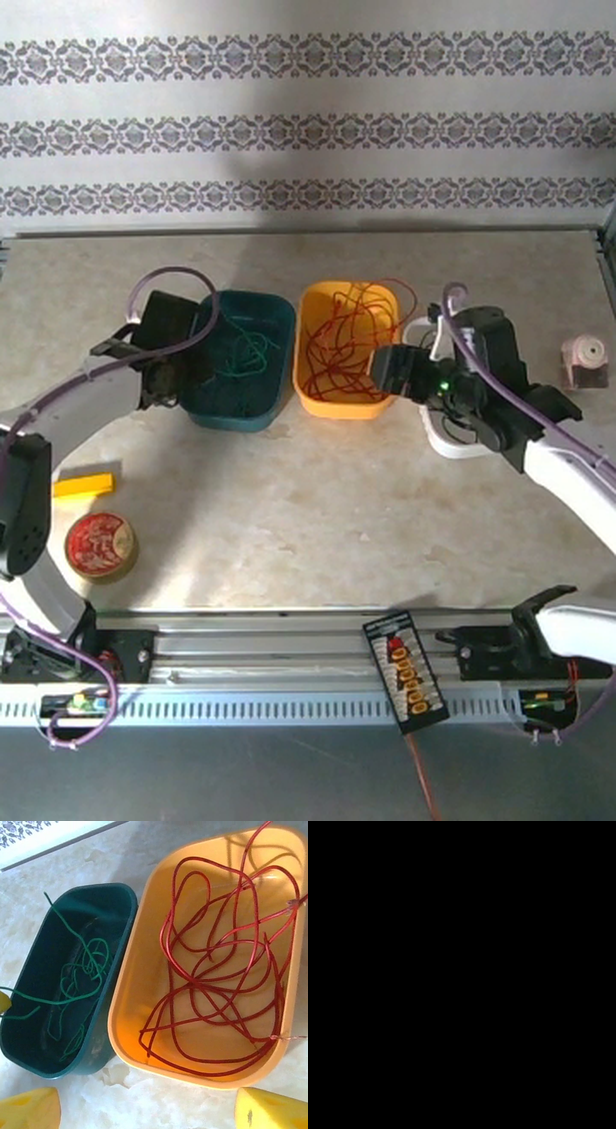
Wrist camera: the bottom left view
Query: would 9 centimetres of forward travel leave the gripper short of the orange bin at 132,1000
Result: Yes.
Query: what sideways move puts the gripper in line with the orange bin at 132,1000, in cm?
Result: Probably 1.4 centimetres left.
